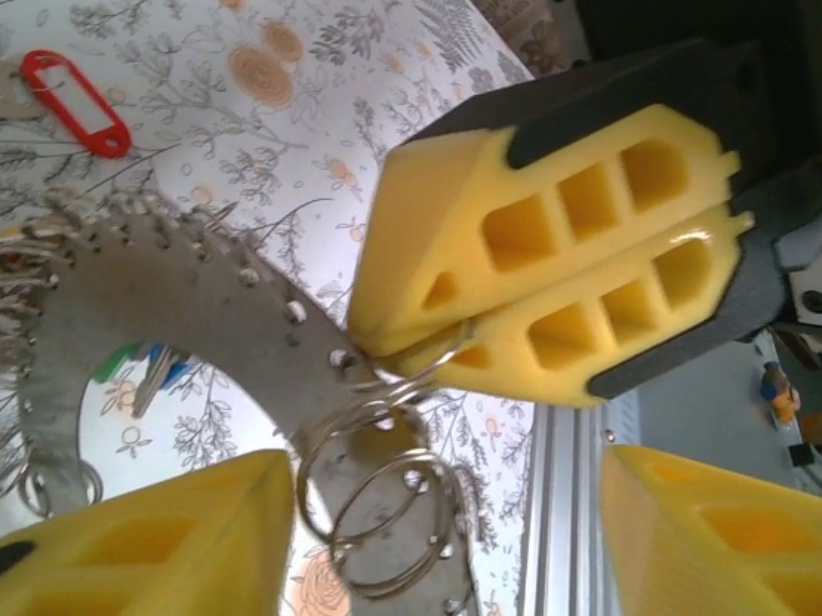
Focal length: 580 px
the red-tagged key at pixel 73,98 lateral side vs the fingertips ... left
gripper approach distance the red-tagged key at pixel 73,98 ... 16.8 cm
